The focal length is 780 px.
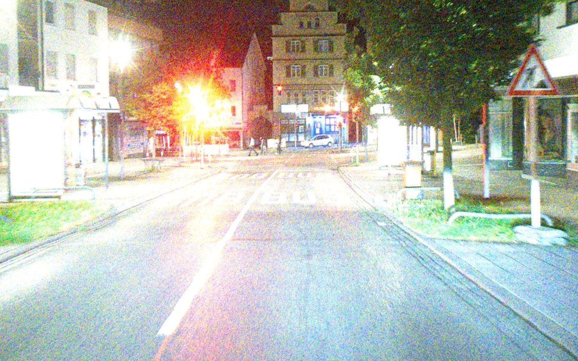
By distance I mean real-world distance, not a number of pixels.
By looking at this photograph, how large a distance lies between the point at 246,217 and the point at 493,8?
21.0ft

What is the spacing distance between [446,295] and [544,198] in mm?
11259

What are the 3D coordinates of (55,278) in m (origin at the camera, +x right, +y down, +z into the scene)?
(-2.78, 1.11, 9.33)

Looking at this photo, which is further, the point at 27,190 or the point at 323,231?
the point at 27,190

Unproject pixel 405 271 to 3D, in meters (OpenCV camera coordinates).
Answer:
(1.40, 1.04, 9.33)

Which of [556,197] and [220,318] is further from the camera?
[556,197]

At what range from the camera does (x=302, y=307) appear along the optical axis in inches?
286

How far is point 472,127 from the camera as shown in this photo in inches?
2724

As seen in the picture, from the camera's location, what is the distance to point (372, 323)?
6.71 meters

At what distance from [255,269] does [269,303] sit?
197cm

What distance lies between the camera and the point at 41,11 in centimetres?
4310

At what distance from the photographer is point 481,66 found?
1378cm

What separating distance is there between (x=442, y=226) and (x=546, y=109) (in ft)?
51.3

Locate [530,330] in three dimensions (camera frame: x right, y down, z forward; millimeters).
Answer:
(1999, 1180, 6453)

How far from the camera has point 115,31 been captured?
185 ft

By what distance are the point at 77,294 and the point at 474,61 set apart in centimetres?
884

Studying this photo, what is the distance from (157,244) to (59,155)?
29.0 ft

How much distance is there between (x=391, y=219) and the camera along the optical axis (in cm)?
1562

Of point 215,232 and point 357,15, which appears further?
point 357,15

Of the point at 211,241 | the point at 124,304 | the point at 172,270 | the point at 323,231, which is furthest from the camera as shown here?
the point at 323,231

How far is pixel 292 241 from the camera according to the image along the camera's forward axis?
1221 centimetres

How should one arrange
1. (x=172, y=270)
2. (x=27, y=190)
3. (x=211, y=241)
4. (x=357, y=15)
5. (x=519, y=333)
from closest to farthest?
(x=519, y=333)
(x=172, y=270)
(x=211, y=241)
(x=357, y=15)
(x=27, y=190)

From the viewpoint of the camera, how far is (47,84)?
43952 mm
